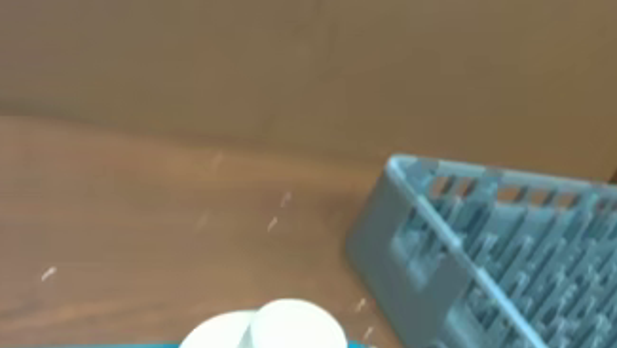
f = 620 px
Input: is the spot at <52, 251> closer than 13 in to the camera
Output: Nope
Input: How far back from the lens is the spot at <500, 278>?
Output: 638 mm
